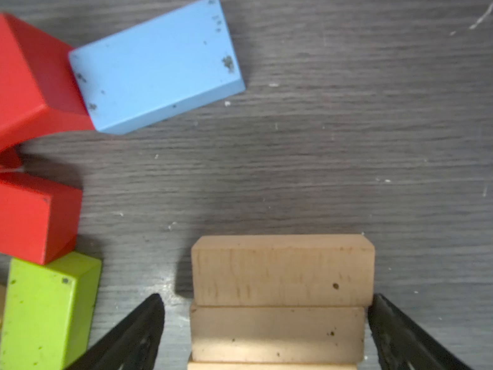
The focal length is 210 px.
<question>how far away is the light blue bar at (161, 68) from the red cube at (29, 208)
Answer in millimeters.</question>
<answer>79 millimetres</answer>
<question>The red cube at (29, 208) — depth? Answer in millimeters.</question>
<answer>88 millimetres</answer>
<question>how long is the light blue bar at (161, 68) actually, not in the image
Answer in millimeters.</question>
<answer>59 millimetres</answer>
